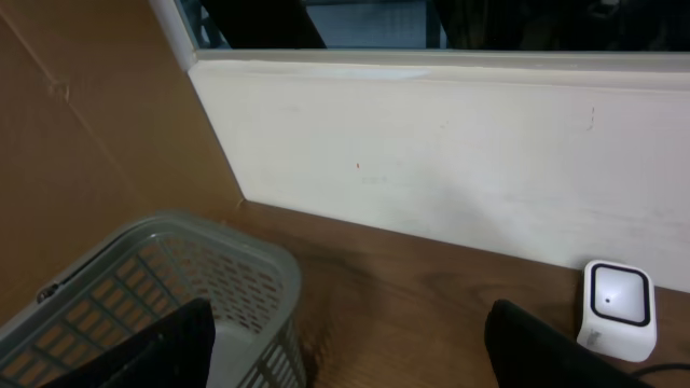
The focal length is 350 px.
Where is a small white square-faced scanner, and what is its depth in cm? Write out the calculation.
Location: (617, 334)
Edge pixels: (614, 357), (624, 265)
Span in pixels = √((624 − 614)² + (357 − 265)²) = 93 px
Physical span ≈ 13.8 cm
Depth = focal length × physical span / span in pixels = 350 × 13.8 / 93 = 51.9 cm
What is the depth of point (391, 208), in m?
0.737
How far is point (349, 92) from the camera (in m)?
0.591
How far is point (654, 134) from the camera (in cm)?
44.8
